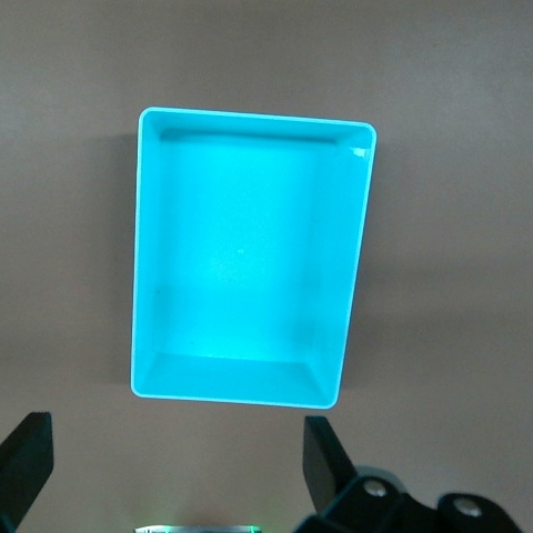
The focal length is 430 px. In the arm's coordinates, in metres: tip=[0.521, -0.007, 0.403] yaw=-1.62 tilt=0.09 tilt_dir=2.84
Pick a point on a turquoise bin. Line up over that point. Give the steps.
Turquoise bin: pixel (250, 200)
Spot straight below the gripper: (205, 254)
Gap right in the image ≈ 0.057 m
Gap up in the image ≈ 0.067 m
Image right, in the arm's axes = (cos(yaw), sin(yaw)) = (cos(-1.62), sin(-1.62)) = (-0.049, -0.999)
Image up, in the arm's axes = (-sin(yaw), cos(yaw)) = (0.999, -0.049)
Move = gap right · image right + gap up · image up = 0.057 · (-0.049, -0.999) + 0.067 · (0.999, -0.049) = (0.064, -0.060) m
Target = tip + move = (0.521, -0.007) + (0.064, -0.060) = (0.585, -0.067) m
Length of the move = √(0.064² + (-0.060)²) = 0.088 m
Lined up before the move (within 0.02 m)? 0.088 ≥ 0.02, so no
